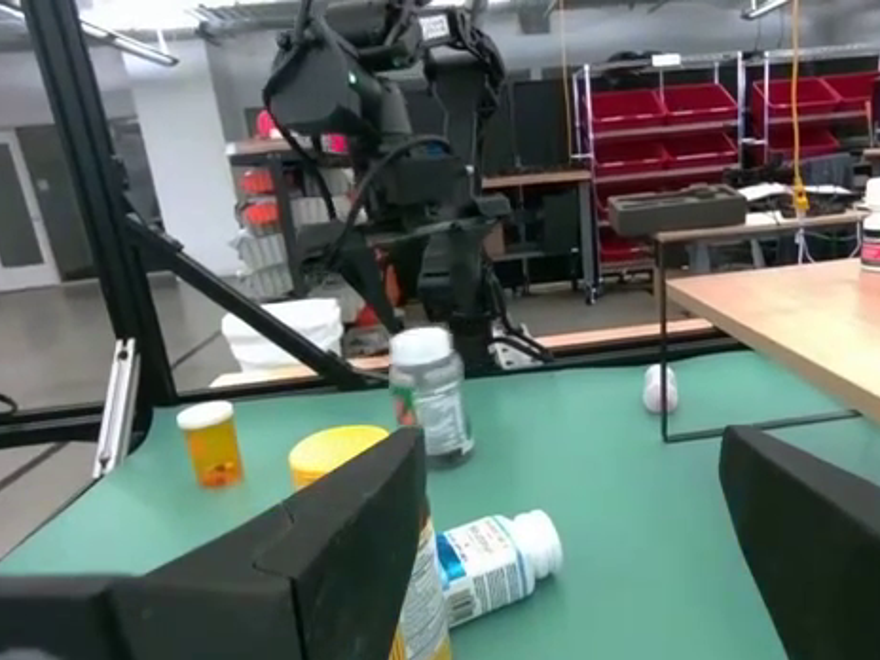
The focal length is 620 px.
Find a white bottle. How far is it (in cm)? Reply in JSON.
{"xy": [499, 552], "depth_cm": 35.4}
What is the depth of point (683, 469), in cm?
49.8
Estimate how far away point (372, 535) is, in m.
0.078
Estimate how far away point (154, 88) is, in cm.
447.5
